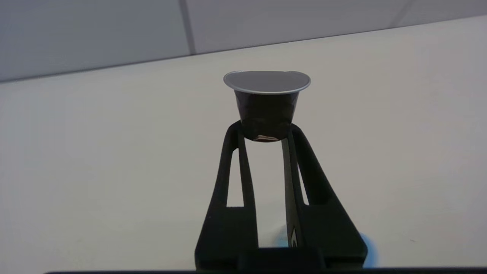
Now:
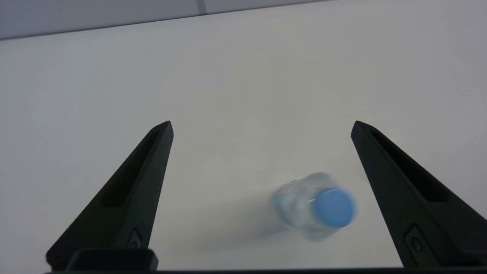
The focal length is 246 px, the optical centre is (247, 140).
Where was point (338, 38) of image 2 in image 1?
[326, 72]
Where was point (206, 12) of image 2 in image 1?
[195, 52]
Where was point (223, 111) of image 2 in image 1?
[217, 149]
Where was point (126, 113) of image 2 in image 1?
[113, 156]
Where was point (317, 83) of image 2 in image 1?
[310, 116]
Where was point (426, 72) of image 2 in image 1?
[414, 101]
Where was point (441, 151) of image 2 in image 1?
[440, 178]
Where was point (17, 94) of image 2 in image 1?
out of view
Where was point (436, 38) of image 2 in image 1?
[418, 69]
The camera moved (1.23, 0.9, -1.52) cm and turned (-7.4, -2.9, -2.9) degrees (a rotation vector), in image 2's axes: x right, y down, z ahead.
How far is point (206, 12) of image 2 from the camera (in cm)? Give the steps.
Match in image 1: (195, 52)
Lens distortion: small
Without the rotation = (195, 52) rotated by (7.4, 2.9, 2.9) degrees = (211, 13)
Disparity in x = 211 - 206 = 5 px, too small to triangulate
Depth by eye ~ 44.2 cm
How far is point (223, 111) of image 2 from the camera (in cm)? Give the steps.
Match in image 1: (217, 149)
Lens distortion: small
Without the rotation = (217, 149) rotated by (7.4, 2.9, 2.9) degrees = (230, 116)
Disparity in x = 230 - 223 = 7 px, too small to triangulate
Depth by eye ~ 39.9 cm
